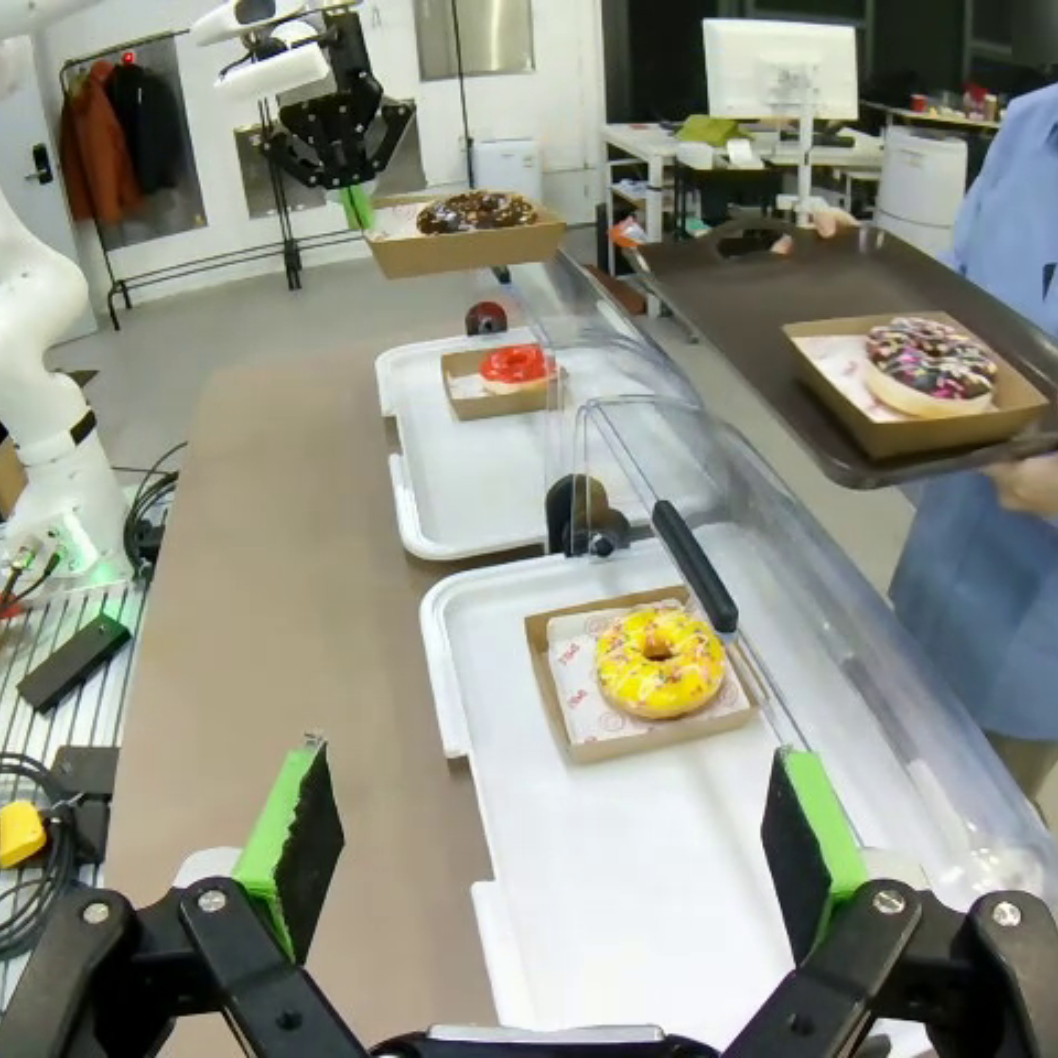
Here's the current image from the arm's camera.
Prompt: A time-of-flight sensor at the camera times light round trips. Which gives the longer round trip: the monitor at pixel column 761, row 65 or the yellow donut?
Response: the monitor

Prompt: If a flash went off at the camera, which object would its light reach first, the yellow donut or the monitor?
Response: the yellow donut

